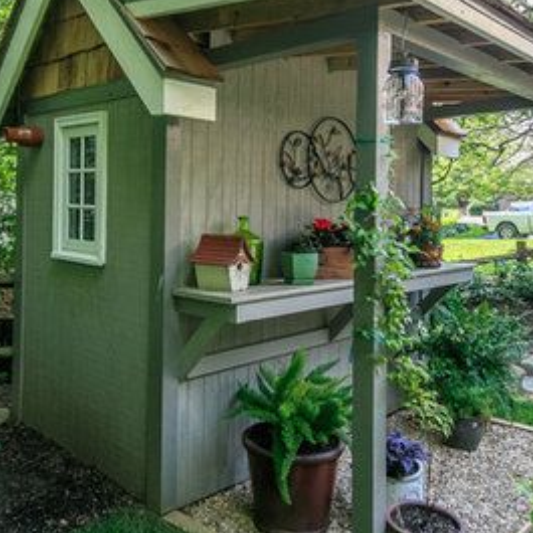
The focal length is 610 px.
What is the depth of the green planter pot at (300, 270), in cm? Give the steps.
Endpoints: (281, 266), (318, 266)
Real size ≈ 20.9 cm
Size in pixels = 318 − 281 = 37 px
Distance from the camera = focal length × real size ÷ size in pixels = 610 × 20.9 ÷ 37 = 344.6 cm
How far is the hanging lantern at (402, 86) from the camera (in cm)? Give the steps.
Endpoints: (403, 55), (405, 125)
Real size ≈ 29.2 cm
Size in pixels = √((405 − 403)² + (125 − 55)²) = 70 px
Distance from the camera = focal length × real size ÷ size in pixels = 610 × 29.2 ÷ 70 = 254.5 cm
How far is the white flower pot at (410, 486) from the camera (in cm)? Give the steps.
Endpoints: (426, 462), (388, 510)
Real size ≈ 32.5 cm
Size in pixels = √((426 − 388)² + (510 − 462)²) = 61 px
Distance from the camera = focal length × real size ÷ size in pixels = 610 × 32.5 ÷ 61 = 325.0 cm
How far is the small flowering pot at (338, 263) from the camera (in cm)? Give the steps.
Endpoints: (319, 263), (353, 263)
Real size ≈ 20.9 cm
Size in pixels = 353 − 319 = 34 px
Distance from the camera = focal length × real size ÷ size in pixels = 610 × 20.9 ÷ 34 = 375.0 cm
